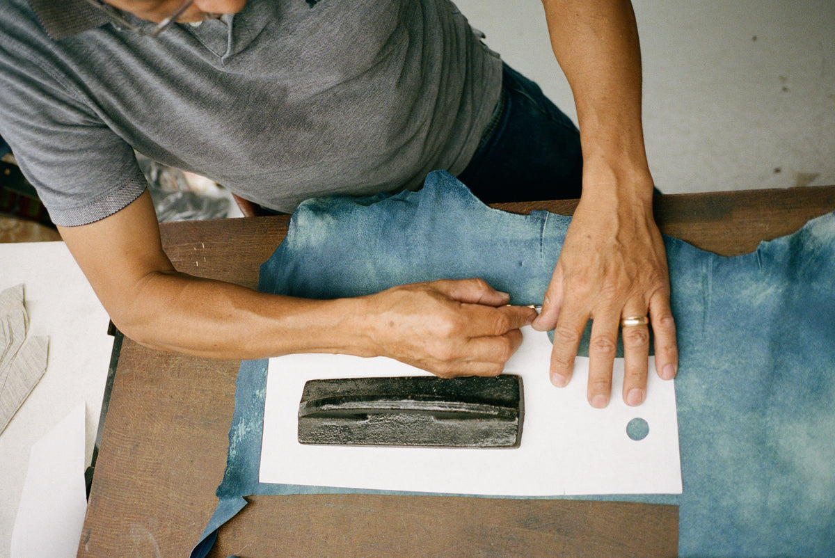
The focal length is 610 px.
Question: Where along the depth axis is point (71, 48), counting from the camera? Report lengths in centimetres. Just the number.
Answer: 45

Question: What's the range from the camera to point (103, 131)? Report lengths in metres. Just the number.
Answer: 0.49

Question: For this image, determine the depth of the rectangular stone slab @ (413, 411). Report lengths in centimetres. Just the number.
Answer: 50

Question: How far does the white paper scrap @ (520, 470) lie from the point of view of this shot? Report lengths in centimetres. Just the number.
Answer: 48

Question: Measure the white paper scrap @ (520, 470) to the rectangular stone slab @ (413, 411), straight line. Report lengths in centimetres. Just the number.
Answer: 10

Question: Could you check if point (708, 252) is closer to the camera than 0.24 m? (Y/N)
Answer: N

